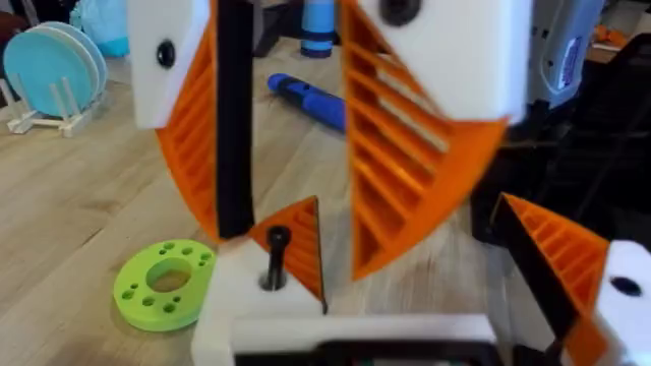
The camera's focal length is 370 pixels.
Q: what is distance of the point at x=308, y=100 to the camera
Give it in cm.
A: Roughly 59.3 cm from the viewpoint.
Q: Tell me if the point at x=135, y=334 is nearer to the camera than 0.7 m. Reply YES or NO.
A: YES.
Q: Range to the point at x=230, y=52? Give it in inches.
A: Maybe 4.9 in.
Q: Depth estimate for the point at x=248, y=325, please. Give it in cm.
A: Roughly 8.3 cm from the viewpoint.
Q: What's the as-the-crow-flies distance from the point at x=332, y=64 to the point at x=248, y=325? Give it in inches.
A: My estimate is 31.4 in.
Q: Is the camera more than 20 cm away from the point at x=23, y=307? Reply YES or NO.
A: YES.
